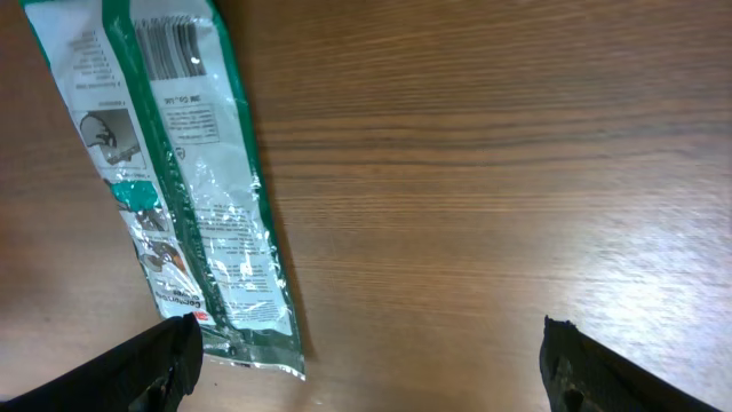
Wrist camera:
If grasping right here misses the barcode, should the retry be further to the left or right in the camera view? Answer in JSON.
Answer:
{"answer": "left"}
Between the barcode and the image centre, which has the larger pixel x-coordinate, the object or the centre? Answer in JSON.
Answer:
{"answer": "the centre"}
